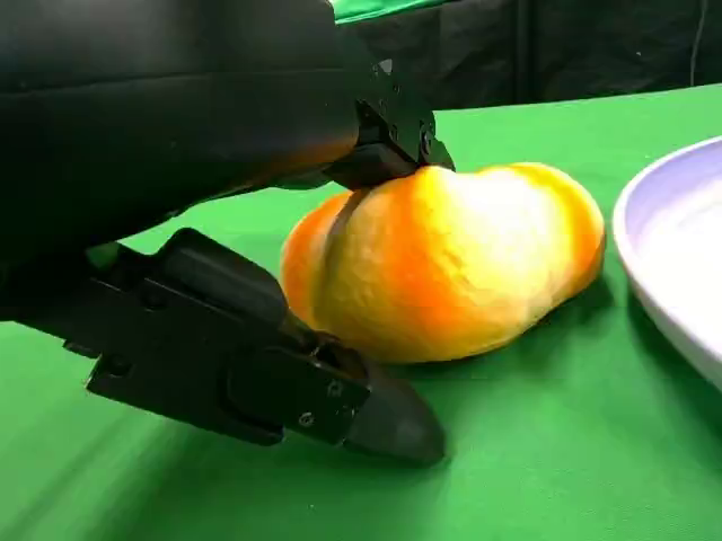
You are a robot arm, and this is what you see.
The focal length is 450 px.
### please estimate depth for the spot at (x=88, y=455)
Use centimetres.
Approximately 13.2 centimetres.

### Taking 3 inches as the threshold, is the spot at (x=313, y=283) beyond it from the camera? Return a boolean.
True

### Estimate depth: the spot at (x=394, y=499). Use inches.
Approximately 4.1 inches.

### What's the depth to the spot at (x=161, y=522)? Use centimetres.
Approximately 11.0 centimetres.

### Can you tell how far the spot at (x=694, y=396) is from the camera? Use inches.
Approximately 4.4 inches.

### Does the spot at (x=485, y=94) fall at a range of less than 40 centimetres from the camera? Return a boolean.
False

